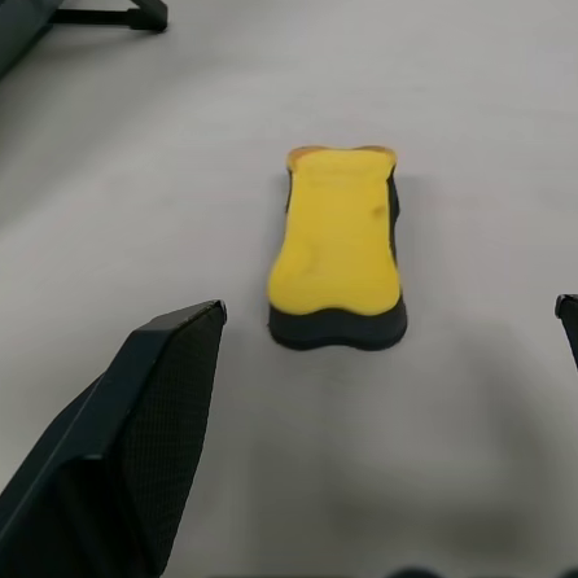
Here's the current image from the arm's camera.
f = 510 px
width across the eraser - 30 mm
measured depth of the eraser - 137 mm
